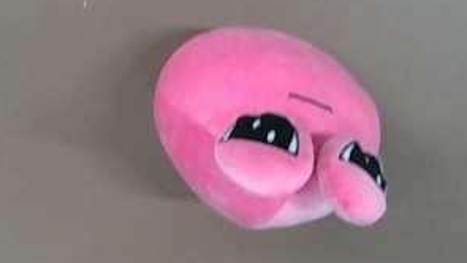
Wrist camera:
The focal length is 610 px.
the toy at 268,129 measured width (millimetres) = 174
estimated depth of the toy at 268,129 (millimetres) = 395
